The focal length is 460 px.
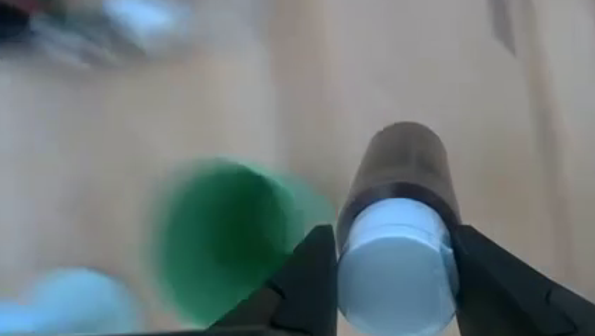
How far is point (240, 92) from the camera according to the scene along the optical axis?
14.15 inches

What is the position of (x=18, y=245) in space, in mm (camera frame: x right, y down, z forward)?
(-234, 65, 415)

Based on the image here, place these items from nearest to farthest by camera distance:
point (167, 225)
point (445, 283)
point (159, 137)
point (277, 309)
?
point (277, 309)
point (445, 283)
point (167, 225)
point (159, 137)

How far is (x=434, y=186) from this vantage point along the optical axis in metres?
0.110

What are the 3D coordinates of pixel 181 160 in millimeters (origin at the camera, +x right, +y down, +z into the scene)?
(-90, -6, 373)

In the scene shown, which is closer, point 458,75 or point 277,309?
point 277,309

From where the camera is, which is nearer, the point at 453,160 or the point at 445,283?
the point at 445,283

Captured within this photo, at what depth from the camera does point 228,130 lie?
14.24 inches

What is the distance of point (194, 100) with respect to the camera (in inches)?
14.61

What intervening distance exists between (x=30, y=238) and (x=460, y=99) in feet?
1.216

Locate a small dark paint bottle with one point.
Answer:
(395, 236)

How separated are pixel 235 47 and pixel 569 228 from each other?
0.278 metres

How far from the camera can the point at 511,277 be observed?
2.88 inches

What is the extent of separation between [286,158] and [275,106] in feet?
0.134

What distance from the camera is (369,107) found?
1.080ft

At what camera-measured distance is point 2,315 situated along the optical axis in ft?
0.918

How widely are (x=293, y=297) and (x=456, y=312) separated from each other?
4.1cm

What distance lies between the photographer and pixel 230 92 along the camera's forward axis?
0.362 metres
